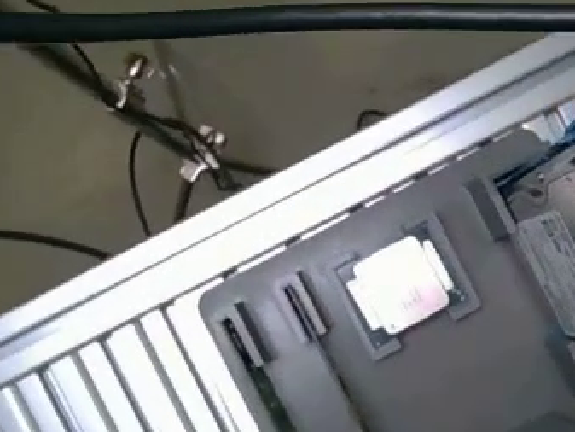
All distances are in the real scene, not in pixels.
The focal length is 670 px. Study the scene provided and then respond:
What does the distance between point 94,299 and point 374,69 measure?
0.939 m

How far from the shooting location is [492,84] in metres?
0.375

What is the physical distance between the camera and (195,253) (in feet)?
1.254

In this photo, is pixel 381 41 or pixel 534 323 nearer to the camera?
pixel 534 323

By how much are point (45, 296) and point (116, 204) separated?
2.897ft

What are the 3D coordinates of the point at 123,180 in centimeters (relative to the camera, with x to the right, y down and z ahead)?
(-29.4, -6.1, 125.2)

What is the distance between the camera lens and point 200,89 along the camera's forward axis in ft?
4.141

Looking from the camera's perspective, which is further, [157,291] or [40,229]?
[40,229]

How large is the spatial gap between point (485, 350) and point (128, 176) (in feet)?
3.254

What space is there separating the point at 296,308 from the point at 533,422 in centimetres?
14.2

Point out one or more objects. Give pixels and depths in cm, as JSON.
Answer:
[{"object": "ribbed tabletop", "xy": [135, 424], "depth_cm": 37.3}, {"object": "ram", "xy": [289, 431], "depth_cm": 35.5}, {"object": "grey tray", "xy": [475, 405], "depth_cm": 34.9}]

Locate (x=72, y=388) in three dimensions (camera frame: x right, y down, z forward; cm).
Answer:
(-12.1, 9.8, 37.9)

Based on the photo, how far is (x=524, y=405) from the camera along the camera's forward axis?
0.347m

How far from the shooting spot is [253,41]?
49.78 inches

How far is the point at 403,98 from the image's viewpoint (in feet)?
4.001

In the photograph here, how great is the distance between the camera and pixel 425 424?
13.81 inches

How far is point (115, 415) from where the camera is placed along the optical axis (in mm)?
376

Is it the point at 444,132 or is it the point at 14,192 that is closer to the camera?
the point at 444,132
